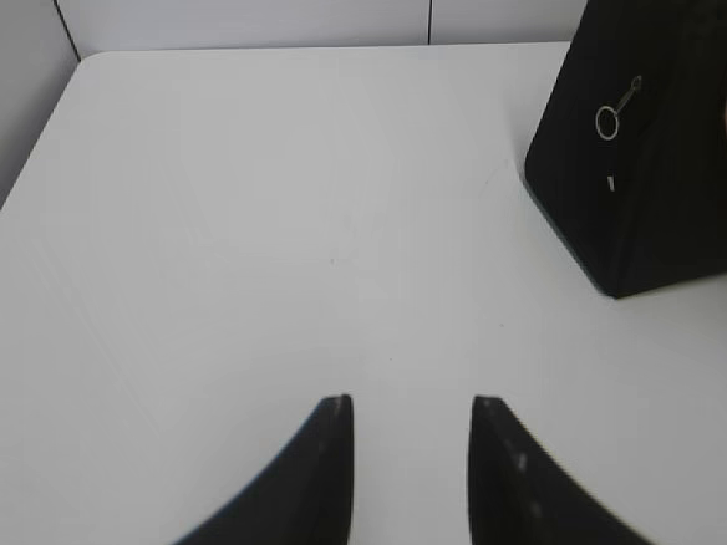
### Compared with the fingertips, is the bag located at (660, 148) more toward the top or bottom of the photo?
Top.

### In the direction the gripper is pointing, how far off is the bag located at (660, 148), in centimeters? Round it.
27cm.

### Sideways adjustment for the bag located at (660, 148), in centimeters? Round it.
15cm right.

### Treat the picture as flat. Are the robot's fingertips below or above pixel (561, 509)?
Above.

